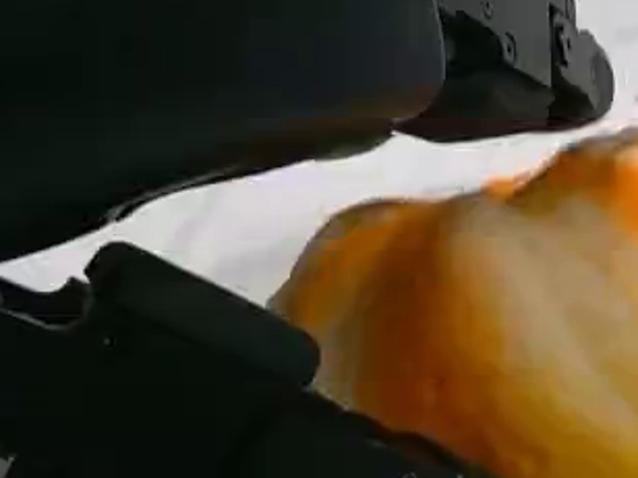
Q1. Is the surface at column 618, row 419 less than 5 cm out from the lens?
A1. nope

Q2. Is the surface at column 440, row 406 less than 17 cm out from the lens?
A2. yep

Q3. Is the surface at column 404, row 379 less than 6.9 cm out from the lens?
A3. nope

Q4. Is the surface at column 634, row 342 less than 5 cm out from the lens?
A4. nope

